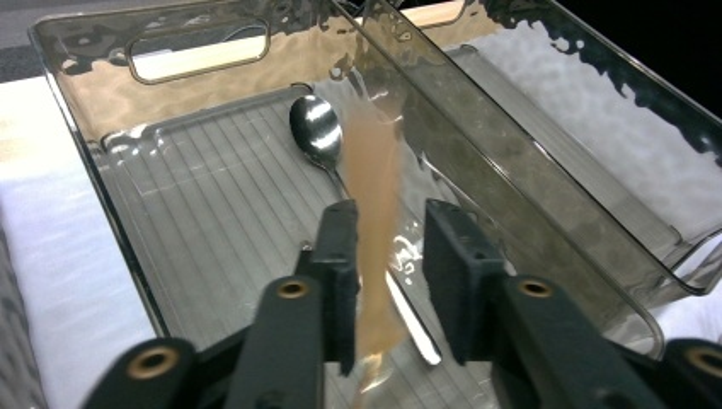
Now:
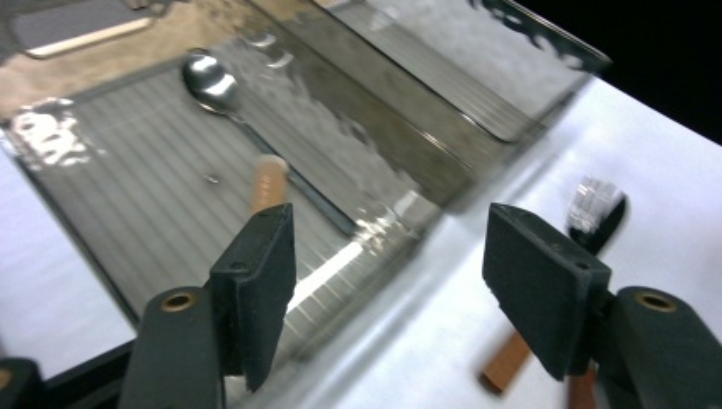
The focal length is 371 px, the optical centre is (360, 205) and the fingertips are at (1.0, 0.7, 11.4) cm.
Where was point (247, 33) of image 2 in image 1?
[363, 77]
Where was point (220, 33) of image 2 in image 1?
[331, 70]
